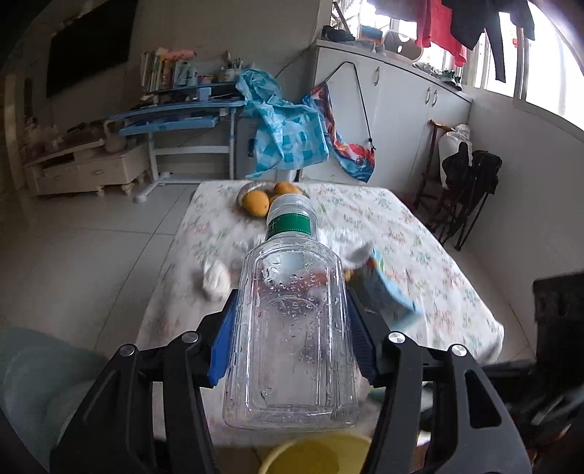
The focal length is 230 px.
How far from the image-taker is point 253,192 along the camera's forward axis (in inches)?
16.90

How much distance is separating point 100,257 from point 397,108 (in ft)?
6.184

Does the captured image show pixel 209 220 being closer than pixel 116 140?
Yes

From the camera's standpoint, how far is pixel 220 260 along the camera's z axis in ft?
1.053

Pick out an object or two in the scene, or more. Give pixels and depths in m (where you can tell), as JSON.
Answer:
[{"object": "floral tablecloth", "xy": [383, 226], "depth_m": 0.448}, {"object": "blue carton", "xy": [391, 292], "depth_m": 0.238}, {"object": "yellow bin", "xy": [314, 456]}, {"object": "blue checked bag", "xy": [288, 135], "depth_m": 1.137}, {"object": "clear empty plastic bottle", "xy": [292, 321]}, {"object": "folded black chair", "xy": [467, 193], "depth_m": 0.978}]

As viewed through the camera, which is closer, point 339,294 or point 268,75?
point 339,294

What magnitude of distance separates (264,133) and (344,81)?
0.579 metres

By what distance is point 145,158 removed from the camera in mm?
1306

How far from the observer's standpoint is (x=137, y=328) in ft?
1.971

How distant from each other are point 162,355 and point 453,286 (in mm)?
418

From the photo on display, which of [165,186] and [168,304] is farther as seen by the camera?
[165,186]

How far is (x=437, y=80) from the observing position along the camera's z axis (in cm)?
97.9

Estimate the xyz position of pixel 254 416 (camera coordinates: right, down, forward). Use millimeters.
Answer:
(-14, 70, 66)

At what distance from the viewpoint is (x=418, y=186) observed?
1.479m

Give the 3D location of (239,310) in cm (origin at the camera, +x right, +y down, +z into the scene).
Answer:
(-2.4, 3.4, 9.9)

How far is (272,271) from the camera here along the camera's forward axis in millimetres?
114

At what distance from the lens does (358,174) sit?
135.6 centimetres

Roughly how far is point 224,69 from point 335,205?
121.6cm
